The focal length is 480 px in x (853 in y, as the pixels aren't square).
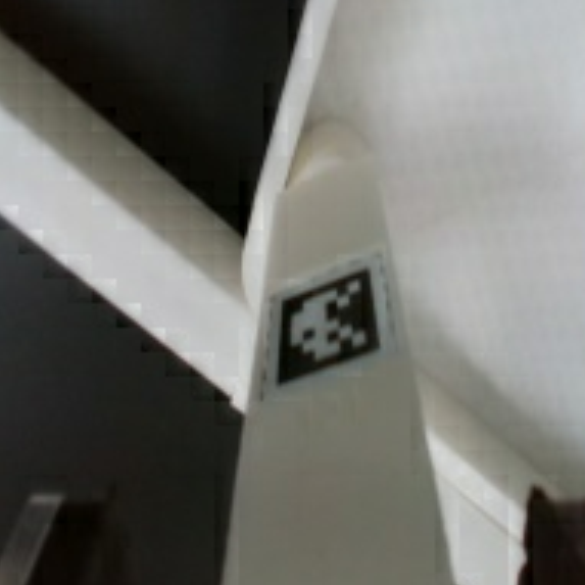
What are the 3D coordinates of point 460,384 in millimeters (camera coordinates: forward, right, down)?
(195, 68, 21)

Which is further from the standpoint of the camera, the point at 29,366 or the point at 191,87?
the point at 29,366

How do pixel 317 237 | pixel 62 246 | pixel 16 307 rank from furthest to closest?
pixel 16 307 > pixel 62 246 > pixel 317 237

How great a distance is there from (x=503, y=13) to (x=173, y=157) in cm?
11.9

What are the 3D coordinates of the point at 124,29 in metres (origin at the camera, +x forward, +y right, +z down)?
(0.169, -0.059, -0.052)

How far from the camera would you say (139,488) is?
21.9 centimetres

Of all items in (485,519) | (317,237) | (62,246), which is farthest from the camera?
(485,519)

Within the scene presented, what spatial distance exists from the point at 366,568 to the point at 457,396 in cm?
14.2

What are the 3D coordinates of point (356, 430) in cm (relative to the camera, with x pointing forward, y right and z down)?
(8.0, 1.1, 1.3)

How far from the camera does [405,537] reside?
6.7 cm

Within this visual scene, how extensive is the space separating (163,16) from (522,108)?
0.126 m

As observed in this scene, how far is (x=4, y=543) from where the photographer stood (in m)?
0.231

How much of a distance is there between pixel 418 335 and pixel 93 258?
120 mm

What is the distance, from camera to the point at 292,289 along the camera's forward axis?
110mm

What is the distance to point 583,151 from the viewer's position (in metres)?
0.169

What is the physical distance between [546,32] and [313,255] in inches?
3.97

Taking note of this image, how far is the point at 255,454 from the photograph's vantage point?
82 millimetres

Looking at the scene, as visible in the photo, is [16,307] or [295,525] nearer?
[295,525]

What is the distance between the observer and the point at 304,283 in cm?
11.0

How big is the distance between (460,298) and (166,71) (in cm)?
12.0

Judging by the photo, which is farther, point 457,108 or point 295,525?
point 457,108

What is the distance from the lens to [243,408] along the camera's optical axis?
0.549ft

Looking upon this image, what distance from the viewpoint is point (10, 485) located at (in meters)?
0.223
